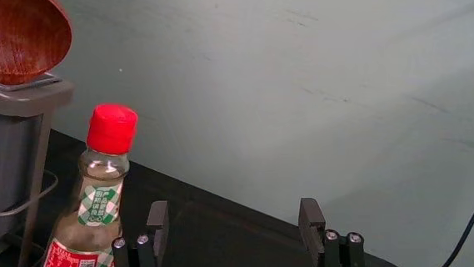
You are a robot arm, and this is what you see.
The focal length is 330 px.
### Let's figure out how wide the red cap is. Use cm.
I'd put it at 3.0 cm.

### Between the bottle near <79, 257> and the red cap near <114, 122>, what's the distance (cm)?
I'd say 9.5 cm.

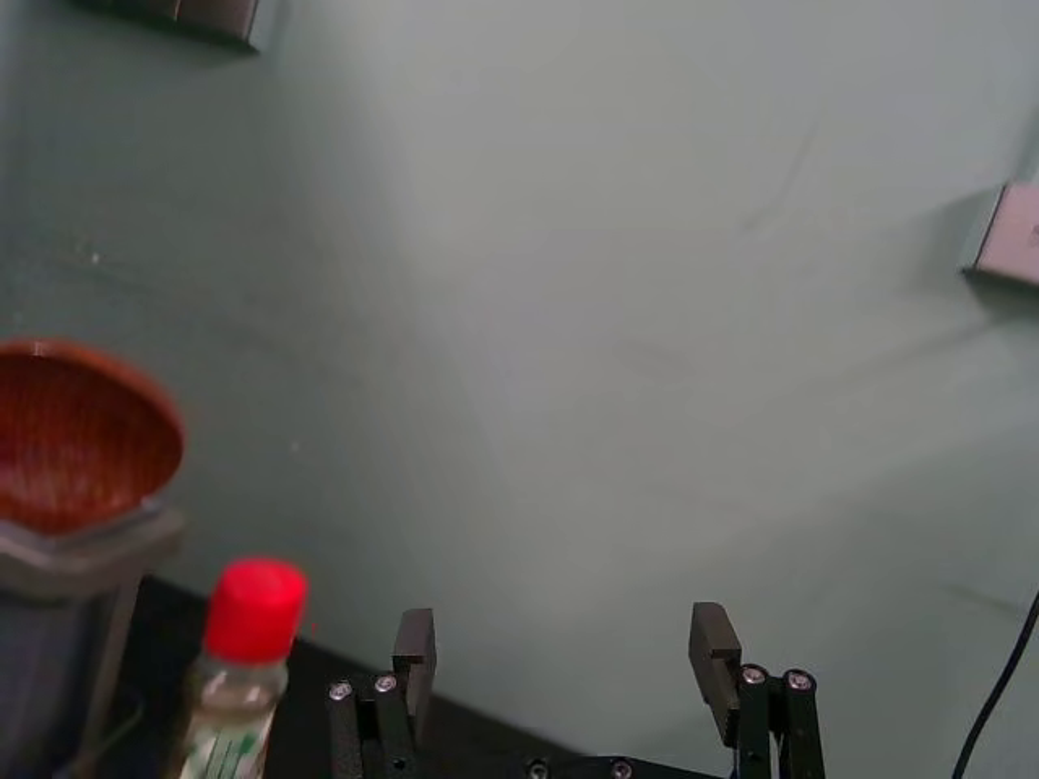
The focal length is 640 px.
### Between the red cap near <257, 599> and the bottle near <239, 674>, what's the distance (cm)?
I'd say 2.9 cm.

